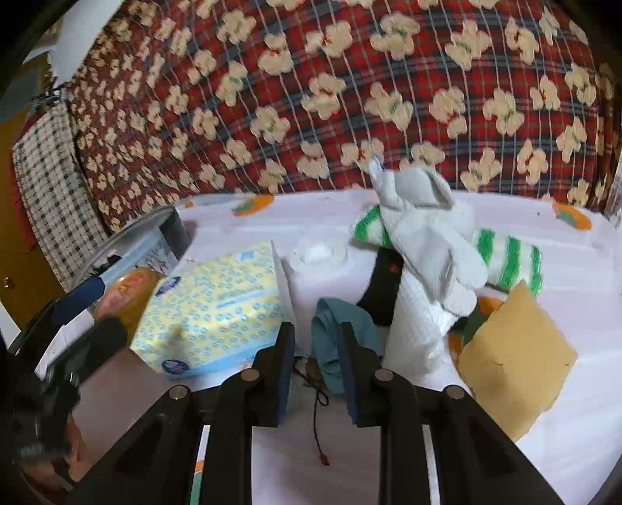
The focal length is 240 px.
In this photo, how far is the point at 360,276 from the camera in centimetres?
23.0

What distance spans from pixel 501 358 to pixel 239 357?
17.2 cm

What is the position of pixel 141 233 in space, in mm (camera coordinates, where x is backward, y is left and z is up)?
(-457, 411, 82)

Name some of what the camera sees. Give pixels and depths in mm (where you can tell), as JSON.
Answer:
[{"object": "green-striped sock", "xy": [506, 259], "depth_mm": 152}, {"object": "white tape roll", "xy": [318, 256], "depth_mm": 272}, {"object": "black cloth", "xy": [383, 287], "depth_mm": 192}, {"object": "grey glove", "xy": [424, 233], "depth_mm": 157}, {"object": "yellow sponge", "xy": [512, 357]}, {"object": "teal cloth", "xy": [329, 334], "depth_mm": 161}]

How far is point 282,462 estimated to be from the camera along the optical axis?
0.358 ft

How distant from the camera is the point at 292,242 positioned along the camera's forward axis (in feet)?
1.01

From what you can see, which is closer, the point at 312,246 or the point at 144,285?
the point at 144,285

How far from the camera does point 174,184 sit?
21.72 inches

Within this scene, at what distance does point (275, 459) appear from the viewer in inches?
4.38

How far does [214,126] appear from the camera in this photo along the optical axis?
37.7cm

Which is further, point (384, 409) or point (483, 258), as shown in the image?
point (483, 258)

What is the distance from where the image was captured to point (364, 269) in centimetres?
23.6

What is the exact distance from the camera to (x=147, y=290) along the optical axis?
7.93 inches

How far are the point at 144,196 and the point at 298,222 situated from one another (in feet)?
2.30

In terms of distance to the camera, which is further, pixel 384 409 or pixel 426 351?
pixel 426 351

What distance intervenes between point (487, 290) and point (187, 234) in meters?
0.45

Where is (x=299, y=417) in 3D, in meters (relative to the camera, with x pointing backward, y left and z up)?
(-0.133, 0.009, -0.097)

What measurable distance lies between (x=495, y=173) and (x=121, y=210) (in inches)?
47.72
